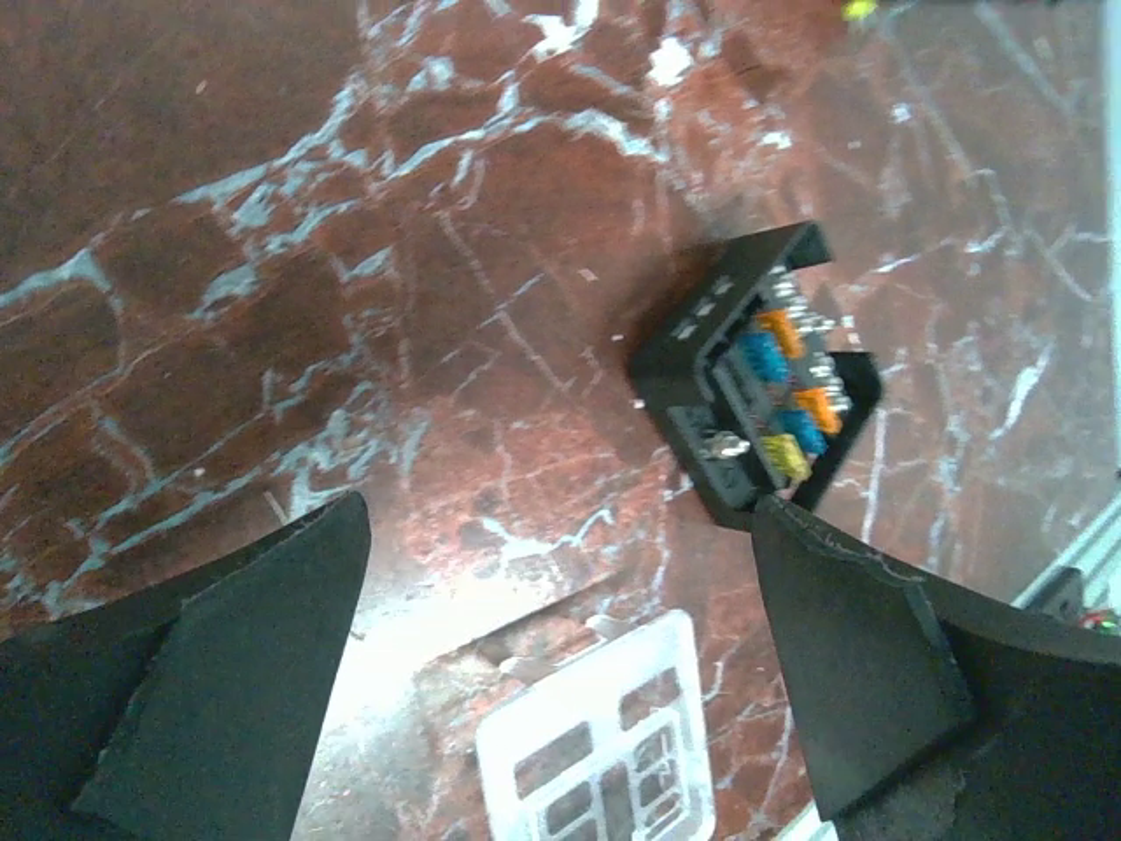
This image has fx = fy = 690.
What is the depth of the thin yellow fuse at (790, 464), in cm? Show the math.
True size ≈ 2.0 cm
Edges: (774, 435), (800, 481)
Apparent size = sqrt((800 - 774)^2 + (481 - 435)^2) = 53 px
Distance = focal length * true size / apparent size = 690 * 2.0 / 53 = 26.0 cm
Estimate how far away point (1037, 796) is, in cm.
6.3
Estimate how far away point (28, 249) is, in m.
0.134
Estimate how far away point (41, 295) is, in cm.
13.6
